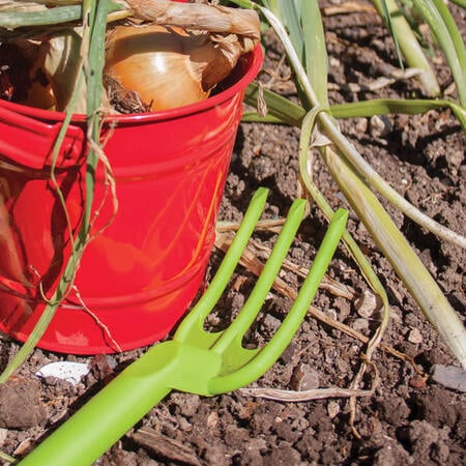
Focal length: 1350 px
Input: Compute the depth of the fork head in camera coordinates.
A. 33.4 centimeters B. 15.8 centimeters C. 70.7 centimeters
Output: C
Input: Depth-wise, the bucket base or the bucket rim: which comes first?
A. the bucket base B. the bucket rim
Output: B
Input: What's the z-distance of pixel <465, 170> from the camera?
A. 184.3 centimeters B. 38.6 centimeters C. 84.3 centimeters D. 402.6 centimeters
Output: C
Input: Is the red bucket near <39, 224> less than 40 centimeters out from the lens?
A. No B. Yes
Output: A
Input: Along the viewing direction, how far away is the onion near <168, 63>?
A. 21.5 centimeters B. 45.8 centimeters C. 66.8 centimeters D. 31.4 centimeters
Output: C
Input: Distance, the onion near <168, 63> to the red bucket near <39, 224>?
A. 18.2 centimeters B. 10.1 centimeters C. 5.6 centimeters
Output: B
